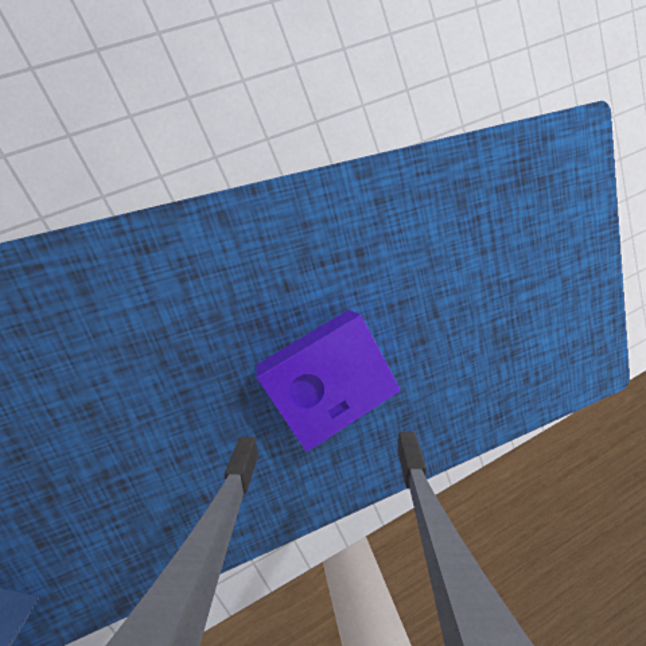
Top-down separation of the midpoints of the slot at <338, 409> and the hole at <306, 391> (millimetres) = 26
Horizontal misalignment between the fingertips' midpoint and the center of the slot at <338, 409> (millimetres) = 19
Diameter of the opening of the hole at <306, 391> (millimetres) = 23
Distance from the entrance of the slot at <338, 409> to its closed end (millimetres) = 5
